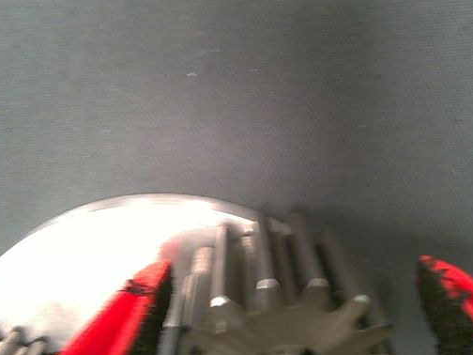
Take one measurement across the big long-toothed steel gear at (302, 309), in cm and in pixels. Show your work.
Physical size ≈ 4.3 cm
Edges: (182, 309), (380, 309)
Apparent size = 380 − 182 = 198 px
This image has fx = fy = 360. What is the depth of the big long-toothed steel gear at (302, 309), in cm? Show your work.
Depth = focal length × physical size ÷ apparent size = 360 × 4.3 ÷ 198 = 7.8 cm
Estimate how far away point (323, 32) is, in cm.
9.0
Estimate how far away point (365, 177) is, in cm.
10.6
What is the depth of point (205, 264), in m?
0.082
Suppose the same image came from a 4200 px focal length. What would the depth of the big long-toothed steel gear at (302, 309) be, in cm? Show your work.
Depth = focal length × physical size ÷ apparent size = 4200 × 4.3 ÷ 198 = 91.2 cm
